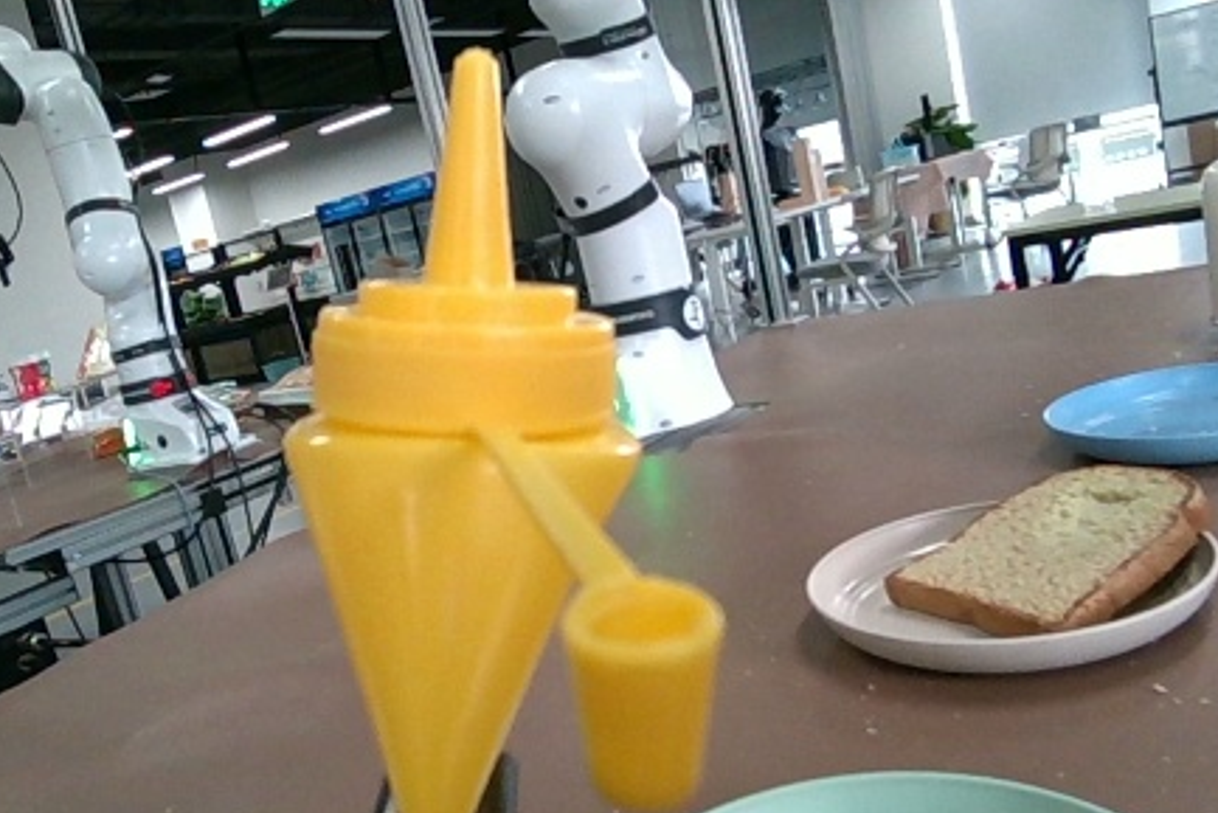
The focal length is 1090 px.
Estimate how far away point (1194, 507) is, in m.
0.533
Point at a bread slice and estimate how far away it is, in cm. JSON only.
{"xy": [1090, 538], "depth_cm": 54.5}
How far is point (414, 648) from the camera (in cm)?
12.7
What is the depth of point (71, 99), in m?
1.718
